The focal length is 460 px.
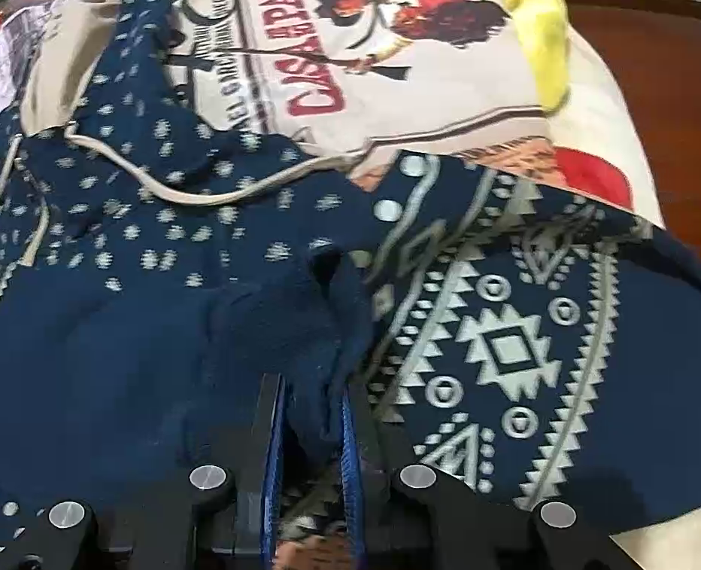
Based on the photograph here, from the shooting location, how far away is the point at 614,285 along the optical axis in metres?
0.175

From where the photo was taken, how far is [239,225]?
0.228 m

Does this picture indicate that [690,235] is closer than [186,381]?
No

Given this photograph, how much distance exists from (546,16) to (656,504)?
369 millimetres

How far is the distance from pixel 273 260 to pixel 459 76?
0.176 m

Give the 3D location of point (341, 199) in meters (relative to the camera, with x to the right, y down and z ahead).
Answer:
(-0.004, -0.040, 0.216)

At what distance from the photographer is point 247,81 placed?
28.2cm

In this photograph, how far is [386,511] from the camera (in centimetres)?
7.3

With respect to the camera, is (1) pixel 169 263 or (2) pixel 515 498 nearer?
(2) pixel 515 498

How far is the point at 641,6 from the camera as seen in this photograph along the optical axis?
119.0cm

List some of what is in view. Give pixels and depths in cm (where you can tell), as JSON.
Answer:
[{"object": "bed", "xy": [620, 117], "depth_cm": 35.8}, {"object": "printed bedspread", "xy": [309, 60], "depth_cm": 30.2}, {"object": "tan drawstring", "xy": [205, 199], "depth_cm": 23.4}, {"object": "hoodie", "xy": [126, 361]}]

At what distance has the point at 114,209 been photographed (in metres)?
0.264

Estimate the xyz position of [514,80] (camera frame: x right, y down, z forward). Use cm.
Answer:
(10.8, -13.0, 26.5)

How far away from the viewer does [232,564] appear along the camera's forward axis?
6.3cm

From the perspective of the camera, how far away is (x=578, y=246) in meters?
0.183

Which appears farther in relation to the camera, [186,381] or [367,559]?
[186,381]

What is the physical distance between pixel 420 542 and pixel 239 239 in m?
0.182

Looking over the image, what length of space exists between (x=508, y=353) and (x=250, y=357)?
0.094 metres
